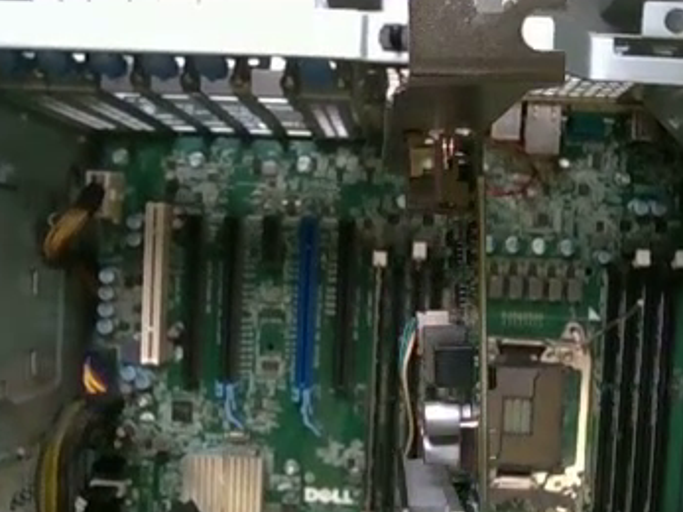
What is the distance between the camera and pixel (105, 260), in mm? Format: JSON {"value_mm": 429}
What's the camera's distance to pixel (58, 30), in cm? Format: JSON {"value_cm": 27.7}
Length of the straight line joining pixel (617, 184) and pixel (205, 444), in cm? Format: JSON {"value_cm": 26.3}
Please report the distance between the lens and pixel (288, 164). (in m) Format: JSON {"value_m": 0.423}
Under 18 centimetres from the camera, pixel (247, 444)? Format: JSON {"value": false}
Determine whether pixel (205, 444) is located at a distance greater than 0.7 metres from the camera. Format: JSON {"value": false}
